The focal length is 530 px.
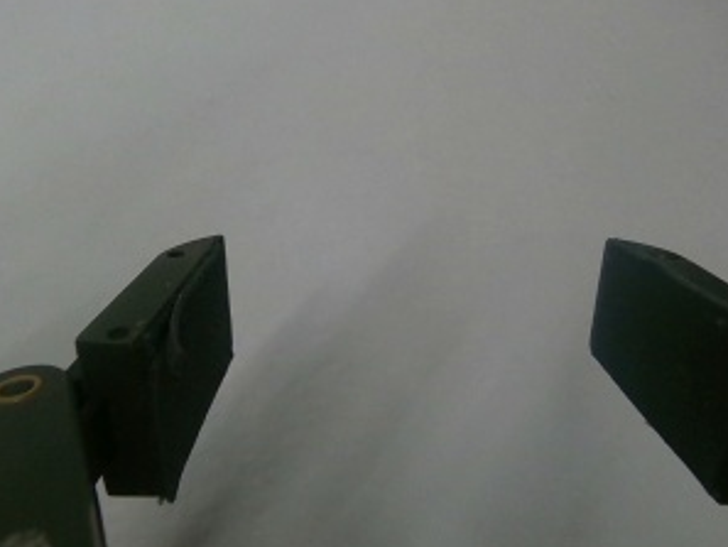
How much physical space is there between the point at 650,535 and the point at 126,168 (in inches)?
6.50

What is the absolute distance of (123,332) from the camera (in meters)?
0.068

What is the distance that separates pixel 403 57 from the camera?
179 mm

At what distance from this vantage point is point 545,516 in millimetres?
127

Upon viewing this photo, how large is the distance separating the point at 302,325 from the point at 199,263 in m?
0.054

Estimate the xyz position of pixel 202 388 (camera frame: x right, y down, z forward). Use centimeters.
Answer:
(-2.6, 1.8, 8.4)

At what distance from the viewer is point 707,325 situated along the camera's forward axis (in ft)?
0.244

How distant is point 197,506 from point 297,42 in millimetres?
142

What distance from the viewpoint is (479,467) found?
12.9 cm

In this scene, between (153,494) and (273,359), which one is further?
(273,359)

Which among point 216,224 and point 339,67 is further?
point 339,67

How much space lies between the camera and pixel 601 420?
0.139 meters

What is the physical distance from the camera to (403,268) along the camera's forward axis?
14.7 cm

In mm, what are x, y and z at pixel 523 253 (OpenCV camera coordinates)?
(46, -6, 155)

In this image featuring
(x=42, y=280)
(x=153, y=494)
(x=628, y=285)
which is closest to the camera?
(x=153, y=494)

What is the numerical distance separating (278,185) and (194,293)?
0.248 feet

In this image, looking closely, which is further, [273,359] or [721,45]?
[721,45]

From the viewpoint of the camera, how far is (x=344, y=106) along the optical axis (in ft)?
0.547

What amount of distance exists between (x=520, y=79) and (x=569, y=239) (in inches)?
2.46

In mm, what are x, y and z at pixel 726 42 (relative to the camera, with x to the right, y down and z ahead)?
(145, -92, 211)

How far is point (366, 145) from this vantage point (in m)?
0.162

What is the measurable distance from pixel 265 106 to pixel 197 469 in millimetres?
105

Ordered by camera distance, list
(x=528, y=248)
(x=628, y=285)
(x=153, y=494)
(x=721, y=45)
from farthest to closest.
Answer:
(x=721, y=45) → (x=528, y=248) → (x=628, y=285) → (x=153, y=494)
